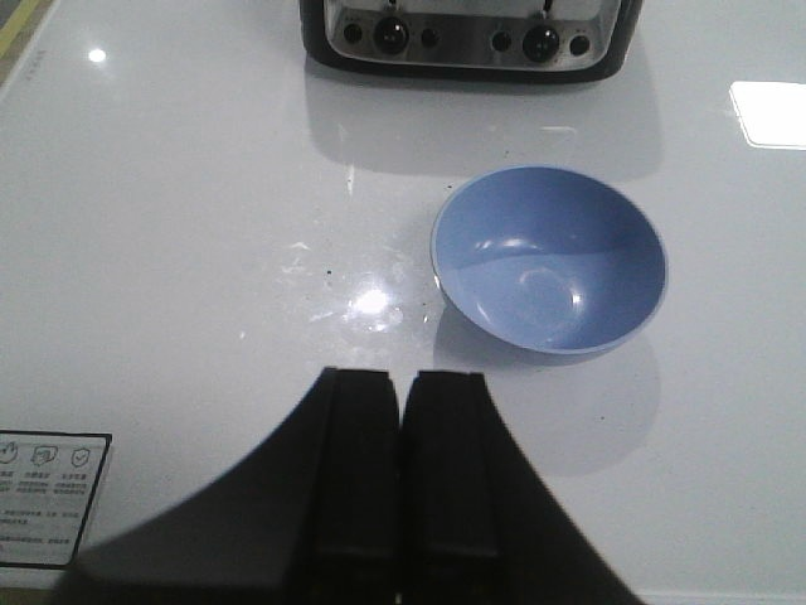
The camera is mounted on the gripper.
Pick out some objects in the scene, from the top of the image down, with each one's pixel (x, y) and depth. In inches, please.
1. silver toaster: [537, 40], 18.7 in
2. blue bowl: [549, 260], 16.2 in

